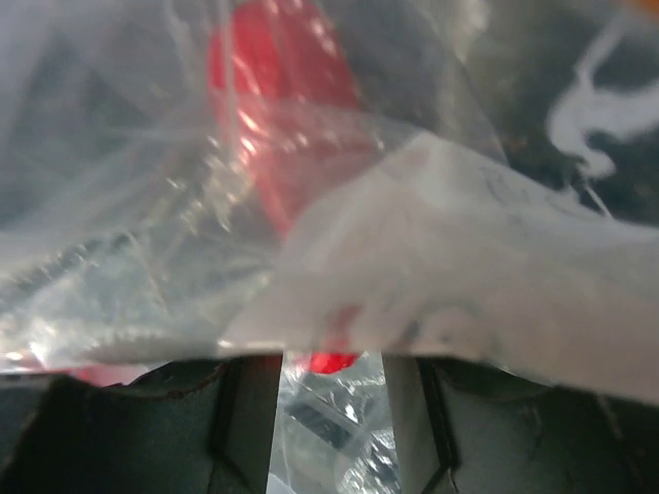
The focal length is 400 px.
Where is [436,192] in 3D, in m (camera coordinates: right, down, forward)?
(0.028, -0.016, 0.110)

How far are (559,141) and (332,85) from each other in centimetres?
5.9

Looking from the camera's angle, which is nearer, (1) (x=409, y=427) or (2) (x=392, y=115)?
(1) (x=409, y=427)

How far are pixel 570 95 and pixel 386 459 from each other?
0.659 ft

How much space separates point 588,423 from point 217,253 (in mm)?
110

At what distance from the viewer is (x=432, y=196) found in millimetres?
111

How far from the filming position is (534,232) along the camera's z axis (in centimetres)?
10.2

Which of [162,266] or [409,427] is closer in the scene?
[409,427]

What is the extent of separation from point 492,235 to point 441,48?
0.049 meters

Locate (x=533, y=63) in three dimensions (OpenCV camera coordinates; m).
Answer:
(0.042, -0.040, 0.085)

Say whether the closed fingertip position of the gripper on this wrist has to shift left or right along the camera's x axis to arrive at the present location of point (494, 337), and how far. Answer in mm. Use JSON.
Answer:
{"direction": "right", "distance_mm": 50}

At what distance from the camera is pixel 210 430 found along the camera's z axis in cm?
6.3

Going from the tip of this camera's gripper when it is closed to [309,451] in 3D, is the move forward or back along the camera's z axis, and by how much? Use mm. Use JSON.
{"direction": "forward", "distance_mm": 125}

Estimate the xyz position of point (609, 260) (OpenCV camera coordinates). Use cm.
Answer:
(6.6, 0.2, 9.6)

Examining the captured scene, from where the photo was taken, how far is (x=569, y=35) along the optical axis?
7.9 centimetres

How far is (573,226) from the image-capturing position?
96 millimetres

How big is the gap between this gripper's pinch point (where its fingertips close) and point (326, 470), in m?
0.178

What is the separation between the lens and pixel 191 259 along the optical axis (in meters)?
0.124

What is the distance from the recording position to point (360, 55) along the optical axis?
10.6cm

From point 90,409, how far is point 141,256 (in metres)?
0.093

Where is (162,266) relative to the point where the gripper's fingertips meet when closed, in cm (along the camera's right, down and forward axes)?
(-5.1, -1.5, -2.6)

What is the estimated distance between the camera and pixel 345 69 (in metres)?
0.110

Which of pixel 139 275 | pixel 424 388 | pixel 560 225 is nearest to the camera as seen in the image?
pixel 424 388

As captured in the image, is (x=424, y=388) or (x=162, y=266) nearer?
(x=424, y=388)

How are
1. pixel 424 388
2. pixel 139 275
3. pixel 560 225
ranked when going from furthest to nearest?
pixel 139 275 → pixel 560 225 → pixel 424 388

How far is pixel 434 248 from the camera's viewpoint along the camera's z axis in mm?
114

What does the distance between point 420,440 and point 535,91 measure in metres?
0.077
